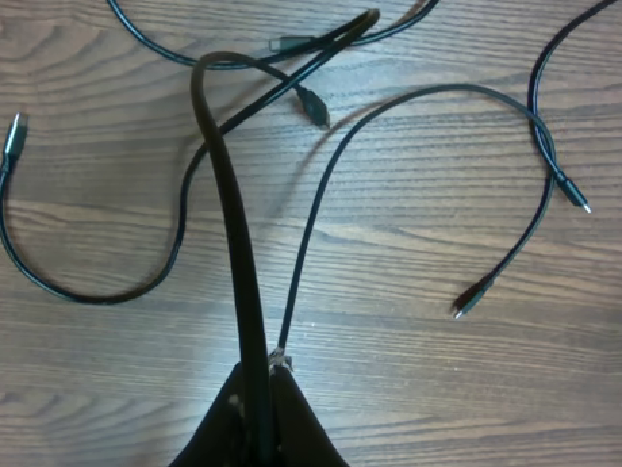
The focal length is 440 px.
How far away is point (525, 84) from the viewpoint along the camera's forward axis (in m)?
0.328

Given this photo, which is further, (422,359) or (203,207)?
(422,359)

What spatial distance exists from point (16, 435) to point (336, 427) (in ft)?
0.889

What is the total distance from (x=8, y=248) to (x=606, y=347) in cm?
48.7

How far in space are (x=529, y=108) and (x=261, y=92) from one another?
193 mm

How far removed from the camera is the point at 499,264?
0.360 m

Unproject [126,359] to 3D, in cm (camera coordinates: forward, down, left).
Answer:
(34.1, 10.1, 14.9)

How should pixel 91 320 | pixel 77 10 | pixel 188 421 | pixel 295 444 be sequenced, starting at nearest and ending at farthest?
pixel 295 444, pixel 77 10, pixel 91 320, pixel 188 421

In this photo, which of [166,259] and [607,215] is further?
[607,215]

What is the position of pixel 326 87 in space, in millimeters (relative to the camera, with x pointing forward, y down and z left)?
(309, -102, -10)

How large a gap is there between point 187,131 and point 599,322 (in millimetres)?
366

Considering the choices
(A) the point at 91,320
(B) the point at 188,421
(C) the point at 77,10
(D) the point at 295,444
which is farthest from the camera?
(B) the point at 188,421

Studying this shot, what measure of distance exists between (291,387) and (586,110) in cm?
34.9

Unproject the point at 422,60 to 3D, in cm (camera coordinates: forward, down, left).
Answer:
(31.3, -12.1, -7.7)

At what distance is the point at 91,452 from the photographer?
359 millimetres

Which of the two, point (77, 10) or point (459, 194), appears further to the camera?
point (459, 194)

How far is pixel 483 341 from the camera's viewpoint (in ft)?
1.241

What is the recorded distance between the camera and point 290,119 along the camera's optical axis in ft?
1.022

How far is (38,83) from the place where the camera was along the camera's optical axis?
0.924ft

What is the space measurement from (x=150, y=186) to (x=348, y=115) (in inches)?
5.93

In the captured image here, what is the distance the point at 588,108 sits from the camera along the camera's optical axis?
0.338m

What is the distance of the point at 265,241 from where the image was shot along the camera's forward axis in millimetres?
331

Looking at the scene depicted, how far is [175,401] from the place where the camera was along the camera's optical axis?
1.168ft
